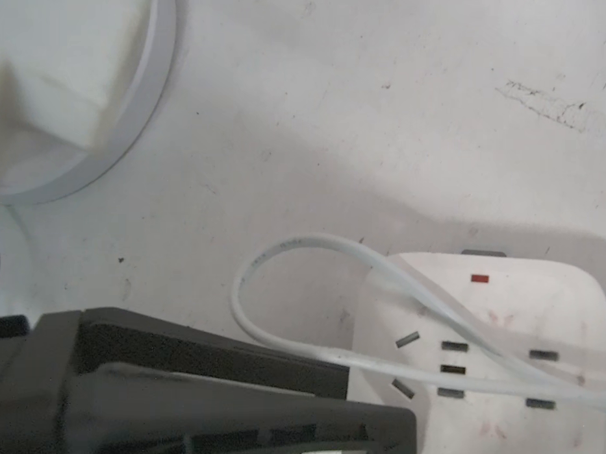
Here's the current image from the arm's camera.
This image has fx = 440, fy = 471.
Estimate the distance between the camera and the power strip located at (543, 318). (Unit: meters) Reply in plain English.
The depth at the power strip located at (543, 318) is 0.113 m.
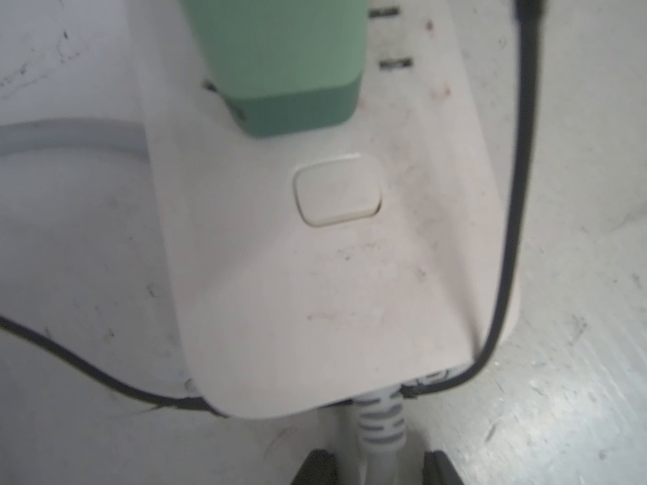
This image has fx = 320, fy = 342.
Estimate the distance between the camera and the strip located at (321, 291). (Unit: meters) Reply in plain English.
The depth at the strip located at (321, 291) is 0.072 m.
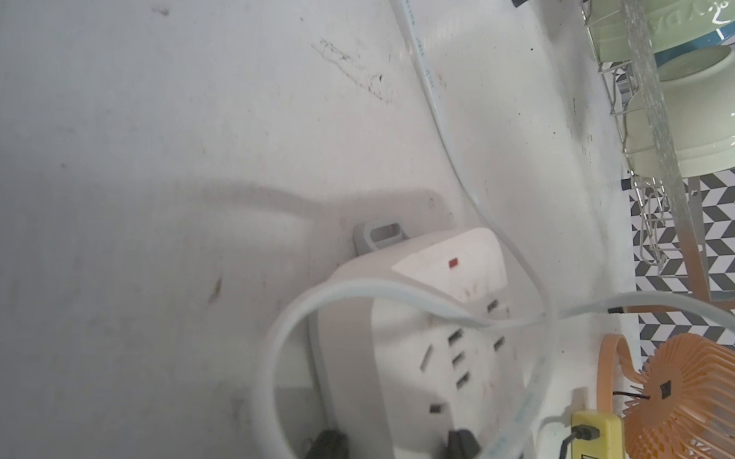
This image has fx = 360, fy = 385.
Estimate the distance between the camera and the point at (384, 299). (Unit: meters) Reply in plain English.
The depth at the point at (384, 299) is 0.092 m.
